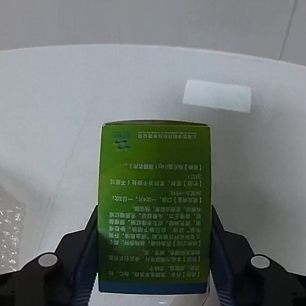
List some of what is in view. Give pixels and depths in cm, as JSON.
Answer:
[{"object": "carton", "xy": [155, 194], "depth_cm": 9.7}]

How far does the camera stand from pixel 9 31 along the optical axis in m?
0.297

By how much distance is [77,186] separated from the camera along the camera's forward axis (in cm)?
22.8

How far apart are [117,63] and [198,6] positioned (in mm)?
114

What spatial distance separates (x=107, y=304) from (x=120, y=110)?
184mm

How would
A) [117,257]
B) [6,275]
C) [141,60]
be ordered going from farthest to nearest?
[141,60], [117,257], [6,275]

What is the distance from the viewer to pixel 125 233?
0.312ft

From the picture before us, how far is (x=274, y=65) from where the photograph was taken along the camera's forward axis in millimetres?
249

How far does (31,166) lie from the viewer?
24.5 cm

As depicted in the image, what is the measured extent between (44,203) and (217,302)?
17.7 cm

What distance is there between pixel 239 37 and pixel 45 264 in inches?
10.30

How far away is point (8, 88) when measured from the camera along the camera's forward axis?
30.2 cm

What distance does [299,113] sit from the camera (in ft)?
0.730

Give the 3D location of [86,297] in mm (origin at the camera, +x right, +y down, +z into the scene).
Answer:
(-23, 48, 74)

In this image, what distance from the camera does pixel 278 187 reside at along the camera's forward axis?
7.83 inches

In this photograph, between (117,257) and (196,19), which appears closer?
(117,257)

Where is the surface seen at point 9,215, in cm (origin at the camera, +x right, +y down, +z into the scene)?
(-14.6, 6.4, 22.5)

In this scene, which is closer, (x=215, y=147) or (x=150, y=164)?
(x=150, y=164)
